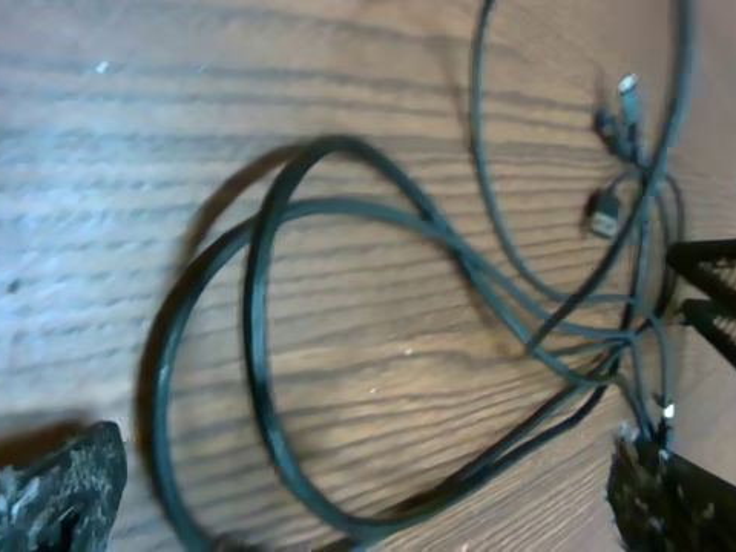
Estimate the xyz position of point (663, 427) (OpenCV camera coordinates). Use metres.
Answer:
(0.221, 0.113, 0.368)

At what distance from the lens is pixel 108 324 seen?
10.1cm

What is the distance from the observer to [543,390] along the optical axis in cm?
23.5

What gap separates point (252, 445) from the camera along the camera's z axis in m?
0.125

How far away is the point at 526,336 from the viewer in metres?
0.221

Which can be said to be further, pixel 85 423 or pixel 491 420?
pixel 491 420

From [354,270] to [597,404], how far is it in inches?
7.74

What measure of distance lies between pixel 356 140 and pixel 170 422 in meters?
0.091

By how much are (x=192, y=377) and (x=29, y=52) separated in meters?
0.071

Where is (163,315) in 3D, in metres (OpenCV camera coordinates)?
(-0.044, 0.008, 0.108)

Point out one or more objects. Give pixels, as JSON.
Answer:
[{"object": "cables", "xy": [615, 356]}]

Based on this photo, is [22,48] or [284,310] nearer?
[22,48]

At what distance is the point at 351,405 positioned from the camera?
0.148 m

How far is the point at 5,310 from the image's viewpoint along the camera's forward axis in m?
0.089

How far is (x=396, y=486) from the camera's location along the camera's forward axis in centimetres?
16.3

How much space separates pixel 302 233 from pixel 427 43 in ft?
0.280

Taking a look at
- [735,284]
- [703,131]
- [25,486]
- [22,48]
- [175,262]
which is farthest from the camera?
[703,131]

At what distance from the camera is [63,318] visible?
9.5cm
